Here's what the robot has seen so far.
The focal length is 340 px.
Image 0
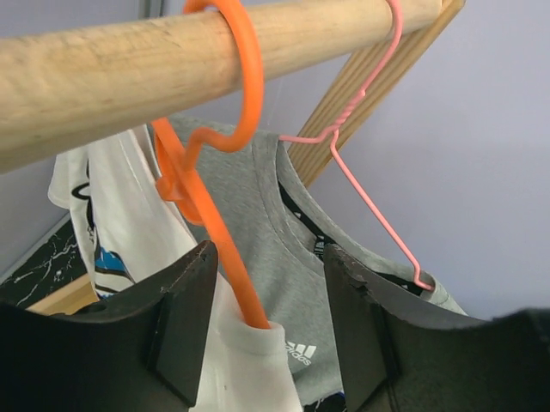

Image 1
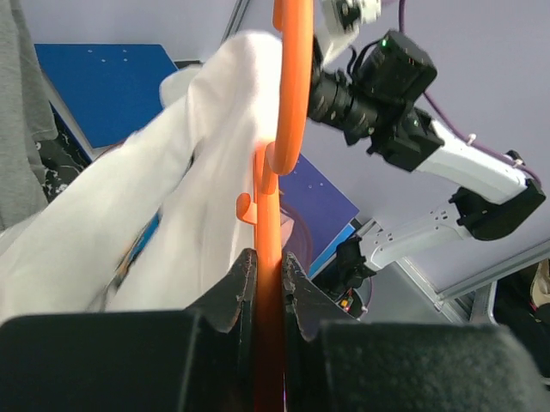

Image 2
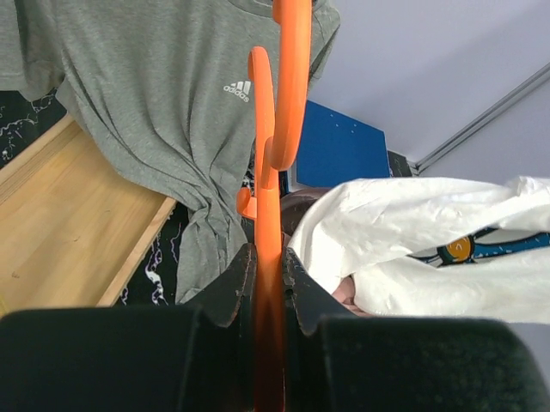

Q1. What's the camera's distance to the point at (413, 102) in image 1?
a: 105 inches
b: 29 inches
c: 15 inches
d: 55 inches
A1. c

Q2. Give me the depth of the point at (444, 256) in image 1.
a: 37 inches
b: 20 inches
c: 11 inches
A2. a

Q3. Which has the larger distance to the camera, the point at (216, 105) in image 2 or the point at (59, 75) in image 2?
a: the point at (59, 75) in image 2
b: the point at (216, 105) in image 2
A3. b

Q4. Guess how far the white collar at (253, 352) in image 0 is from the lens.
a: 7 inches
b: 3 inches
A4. a

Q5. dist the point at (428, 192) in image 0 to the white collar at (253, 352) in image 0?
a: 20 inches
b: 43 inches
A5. a

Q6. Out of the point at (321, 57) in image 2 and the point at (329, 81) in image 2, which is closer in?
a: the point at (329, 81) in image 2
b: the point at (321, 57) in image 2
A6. b

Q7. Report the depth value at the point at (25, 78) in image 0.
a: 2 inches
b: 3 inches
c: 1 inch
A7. b

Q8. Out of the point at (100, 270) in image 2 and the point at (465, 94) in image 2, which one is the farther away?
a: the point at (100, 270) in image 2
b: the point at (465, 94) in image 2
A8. b

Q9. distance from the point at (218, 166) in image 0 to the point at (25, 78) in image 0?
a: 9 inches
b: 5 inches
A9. a

